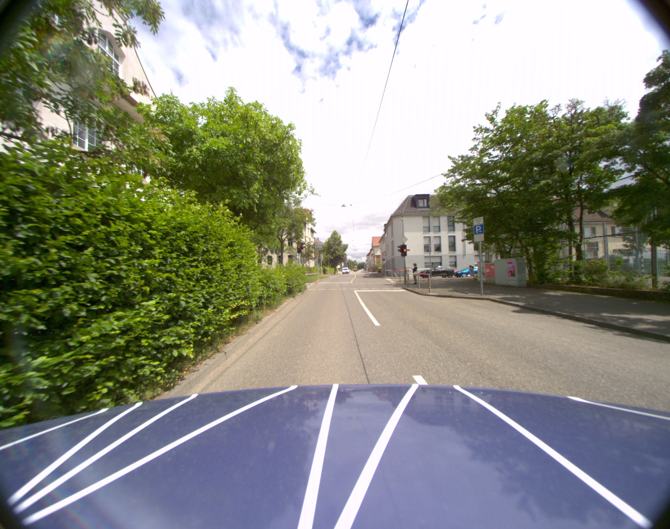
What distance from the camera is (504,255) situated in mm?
14884

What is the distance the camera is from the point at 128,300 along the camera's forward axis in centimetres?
224

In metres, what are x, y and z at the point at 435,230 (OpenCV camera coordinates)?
(14.05, -5.21, 33.40)

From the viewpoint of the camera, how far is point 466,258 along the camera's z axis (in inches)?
1298

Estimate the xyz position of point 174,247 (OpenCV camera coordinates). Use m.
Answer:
(-1.95, -0.23, 2.83)

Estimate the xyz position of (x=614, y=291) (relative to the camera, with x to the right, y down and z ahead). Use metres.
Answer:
(10.45, 0.91, 8.85)

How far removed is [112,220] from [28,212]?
563mm

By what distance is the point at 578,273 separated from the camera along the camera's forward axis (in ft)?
34.7

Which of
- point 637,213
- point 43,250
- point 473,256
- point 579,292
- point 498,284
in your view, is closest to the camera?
point 43,250

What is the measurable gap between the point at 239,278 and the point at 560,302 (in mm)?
11275

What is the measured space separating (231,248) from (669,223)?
41.7 feet

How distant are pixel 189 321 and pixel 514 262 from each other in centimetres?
1496

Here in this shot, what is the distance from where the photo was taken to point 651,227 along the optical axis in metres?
7.69

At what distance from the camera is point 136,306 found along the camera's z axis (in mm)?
2375

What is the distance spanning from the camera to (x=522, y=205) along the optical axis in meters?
12.9

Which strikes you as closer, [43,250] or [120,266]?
[43,250]

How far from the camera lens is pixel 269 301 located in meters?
7.81

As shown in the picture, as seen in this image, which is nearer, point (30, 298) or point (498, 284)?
point (30, 298)

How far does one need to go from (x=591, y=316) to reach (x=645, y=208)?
402 cm

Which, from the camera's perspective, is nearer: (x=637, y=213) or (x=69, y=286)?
(x=69, y=286)

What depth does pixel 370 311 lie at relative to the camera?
8.54 m

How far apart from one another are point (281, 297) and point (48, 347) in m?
8.15

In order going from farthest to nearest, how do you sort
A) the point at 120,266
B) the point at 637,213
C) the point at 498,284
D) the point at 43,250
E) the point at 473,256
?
the point at 473,256 → the point at 498,284 → the point at 637,213 → the point at 120,266 → the point at 43,250
